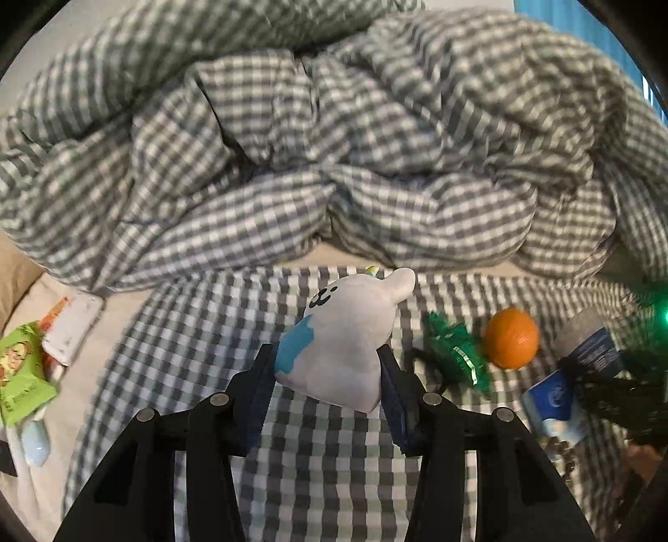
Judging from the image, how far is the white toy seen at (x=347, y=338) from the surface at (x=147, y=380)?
19.0 centimetres.
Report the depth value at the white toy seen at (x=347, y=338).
9.3 centimetres.
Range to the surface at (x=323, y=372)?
9.5 centimetres.
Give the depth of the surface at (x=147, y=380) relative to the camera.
17.3 centimetres.
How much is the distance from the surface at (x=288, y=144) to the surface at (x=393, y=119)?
10.6 centimetres.
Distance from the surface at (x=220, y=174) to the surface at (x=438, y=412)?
29.1 centimetres.
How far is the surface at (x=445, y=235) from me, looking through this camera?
24.0 centimetres.
